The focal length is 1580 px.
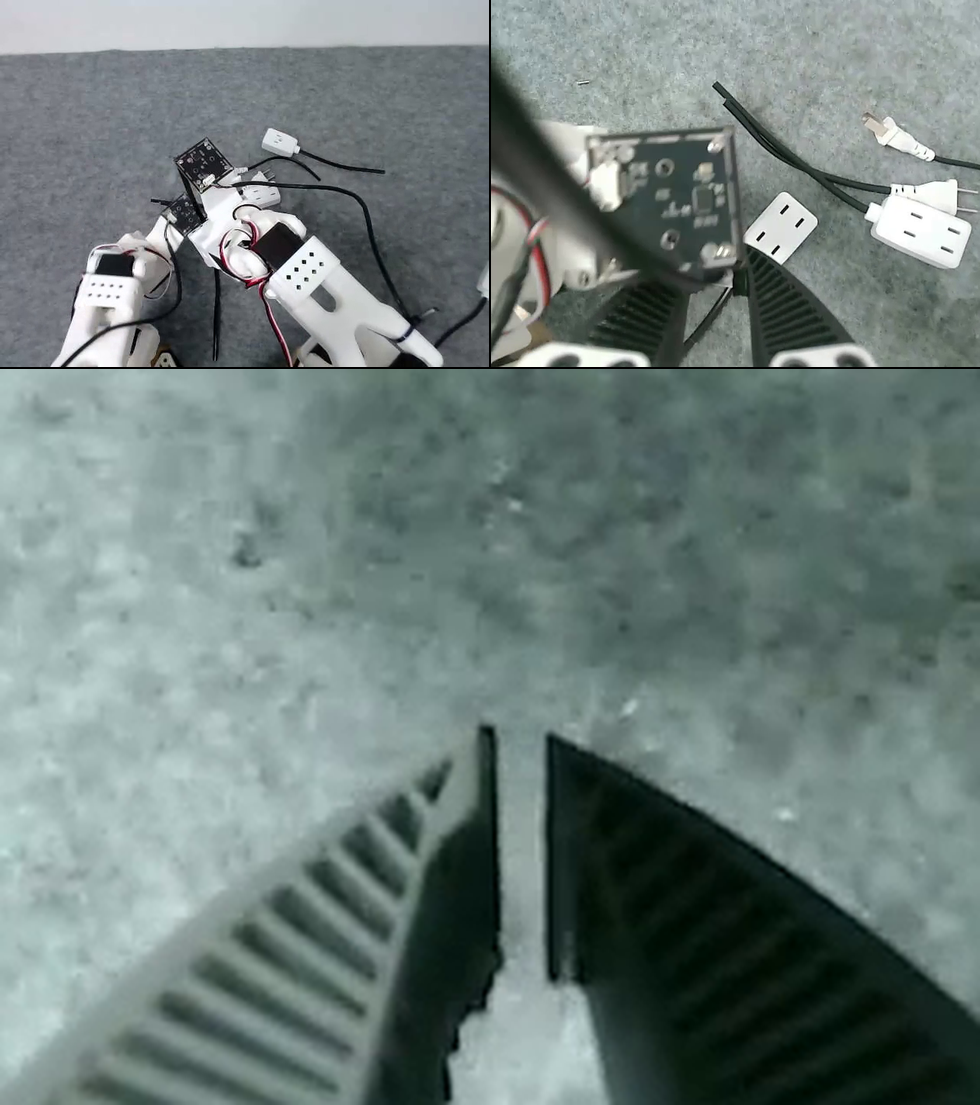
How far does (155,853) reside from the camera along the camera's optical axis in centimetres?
13.8

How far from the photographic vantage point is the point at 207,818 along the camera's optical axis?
135 millimetres

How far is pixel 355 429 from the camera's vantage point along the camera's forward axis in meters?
0.119

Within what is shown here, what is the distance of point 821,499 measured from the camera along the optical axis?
11.4 centimetres

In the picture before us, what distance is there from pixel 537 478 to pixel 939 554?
0.031 meters

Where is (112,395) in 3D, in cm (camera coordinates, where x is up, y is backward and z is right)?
(2.6, -12.2, -2.9)

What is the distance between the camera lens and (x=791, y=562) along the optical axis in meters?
0.117

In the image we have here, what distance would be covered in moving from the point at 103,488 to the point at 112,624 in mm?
11

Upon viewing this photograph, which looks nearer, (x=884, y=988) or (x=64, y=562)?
(x=884, y=988)

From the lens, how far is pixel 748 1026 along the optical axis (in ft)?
0.320

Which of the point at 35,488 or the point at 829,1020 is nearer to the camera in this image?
the point at 829,1020

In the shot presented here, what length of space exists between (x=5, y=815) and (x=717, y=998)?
6.8cm

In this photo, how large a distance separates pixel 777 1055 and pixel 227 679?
0.186 ft

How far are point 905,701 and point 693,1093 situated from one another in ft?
0.130

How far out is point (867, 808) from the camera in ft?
0.407

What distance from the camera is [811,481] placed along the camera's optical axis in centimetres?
11.3

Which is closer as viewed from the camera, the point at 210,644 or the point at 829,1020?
the point at 829,1020

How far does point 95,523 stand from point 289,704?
2.1 centimetres

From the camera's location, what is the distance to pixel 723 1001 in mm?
100

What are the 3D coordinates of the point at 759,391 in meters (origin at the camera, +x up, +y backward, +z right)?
(0.025, -0.112, 0.019)

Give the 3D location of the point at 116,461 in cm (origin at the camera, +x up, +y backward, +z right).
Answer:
(2.1, -12.4, -2.9)
